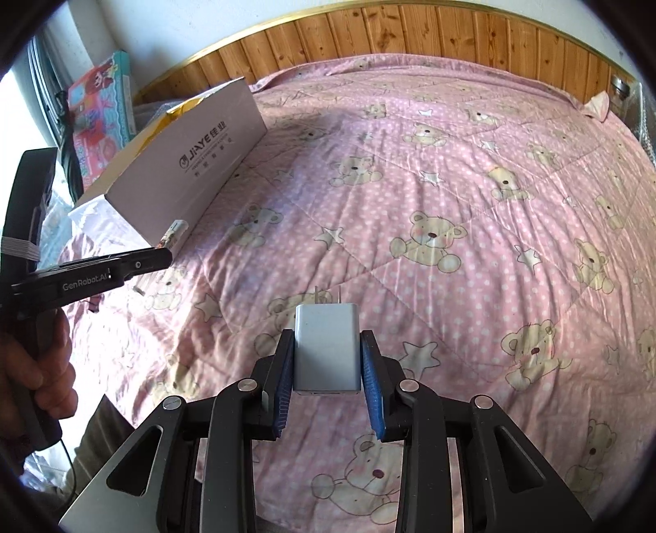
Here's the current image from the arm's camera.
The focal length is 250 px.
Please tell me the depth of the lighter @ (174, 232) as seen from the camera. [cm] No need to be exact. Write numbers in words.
Twenty centimetres
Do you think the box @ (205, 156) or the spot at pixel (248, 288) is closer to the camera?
The spot at pixel (248, 288)
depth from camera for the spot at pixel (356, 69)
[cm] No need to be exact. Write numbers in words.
Fifty-one centimetres
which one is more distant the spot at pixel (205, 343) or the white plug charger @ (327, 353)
The spot at pixel (205, 343)
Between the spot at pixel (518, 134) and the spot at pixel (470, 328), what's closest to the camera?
The spot at pixel (470, 328)
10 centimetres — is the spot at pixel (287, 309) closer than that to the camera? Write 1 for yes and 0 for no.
0
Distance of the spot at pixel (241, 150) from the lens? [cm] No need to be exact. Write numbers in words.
Thirty-five centimetres
